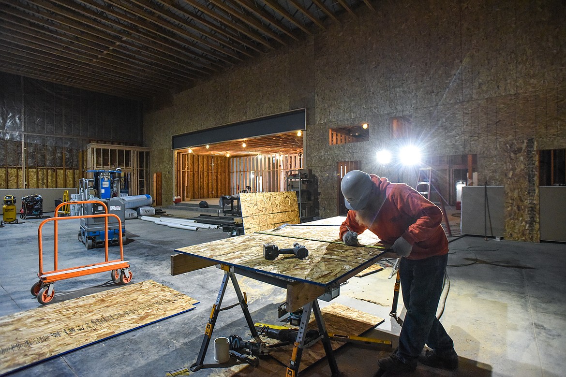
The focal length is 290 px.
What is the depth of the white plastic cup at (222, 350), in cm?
279.1
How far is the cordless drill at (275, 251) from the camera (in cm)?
254.9
